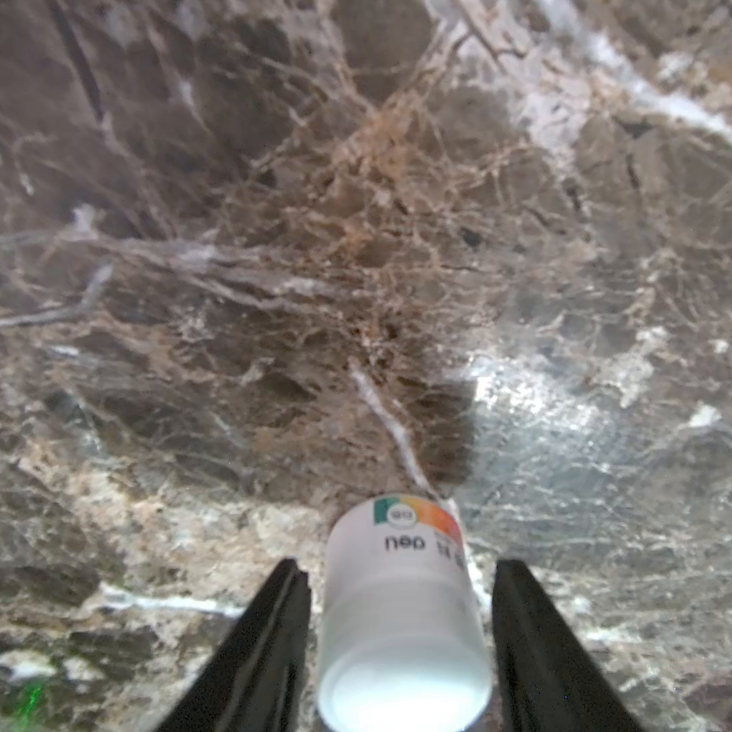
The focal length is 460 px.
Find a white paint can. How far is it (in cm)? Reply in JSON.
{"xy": [405, 656], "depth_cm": 8.3}
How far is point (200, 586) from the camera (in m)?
0.117
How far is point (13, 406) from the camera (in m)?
0.094
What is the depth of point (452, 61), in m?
0.076
